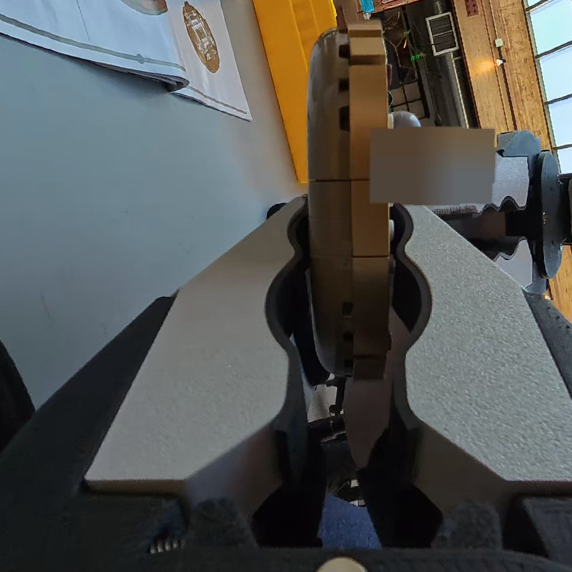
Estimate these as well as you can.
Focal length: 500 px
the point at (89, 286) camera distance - 19.6 cm
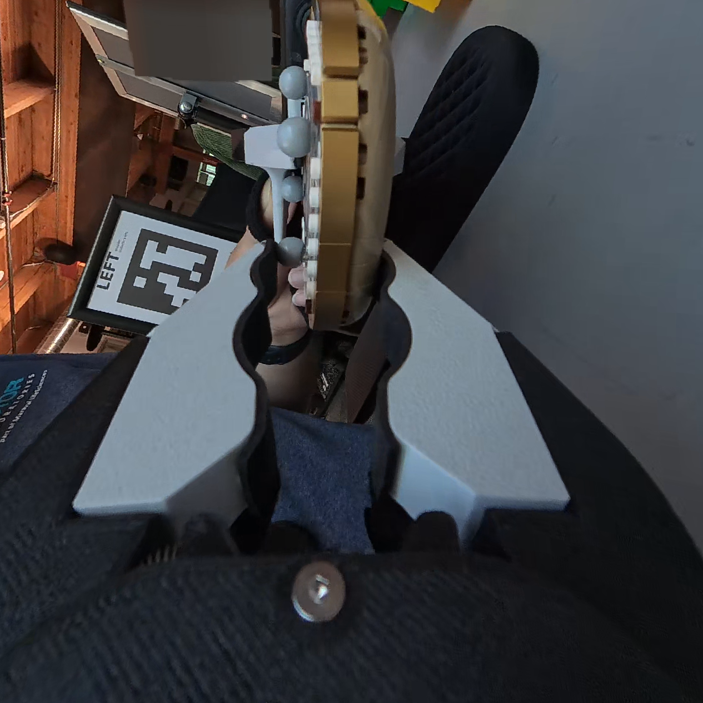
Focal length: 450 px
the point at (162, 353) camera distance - 8.8 cm
